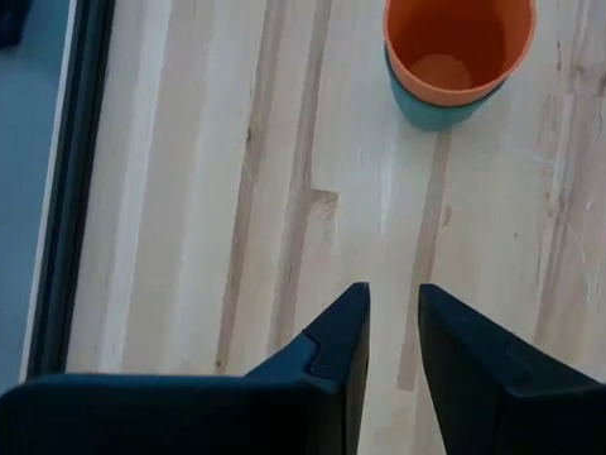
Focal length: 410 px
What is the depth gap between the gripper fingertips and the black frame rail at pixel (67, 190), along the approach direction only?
Around 256 millimeters to go.
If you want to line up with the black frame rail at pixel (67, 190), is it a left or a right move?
Left, no doubt.
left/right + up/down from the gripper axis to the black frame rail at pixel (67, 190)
The gripper should go 268 millimeters left and 33 millimeters down.
